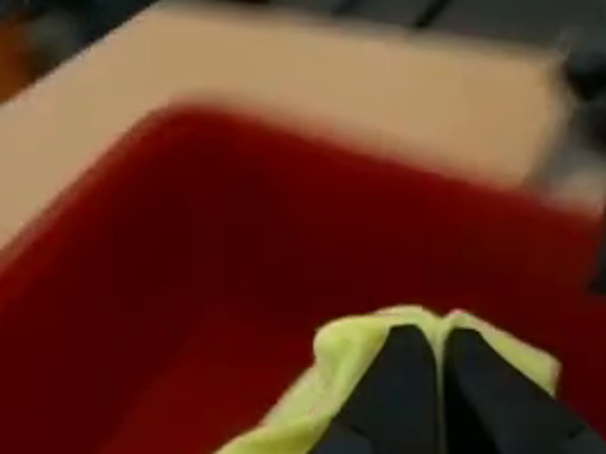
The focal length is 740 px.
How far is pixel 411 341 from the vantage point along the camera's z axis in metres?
0.097

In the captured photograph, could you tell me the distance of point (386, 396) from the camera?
0.080 metres

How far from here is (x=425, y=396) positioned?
0.263 feet

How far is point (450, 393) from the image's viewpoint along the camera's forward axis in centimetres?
8.6

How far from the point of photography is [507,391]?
3.16 inches

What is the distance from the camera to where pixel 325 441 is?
7.0 centimetres
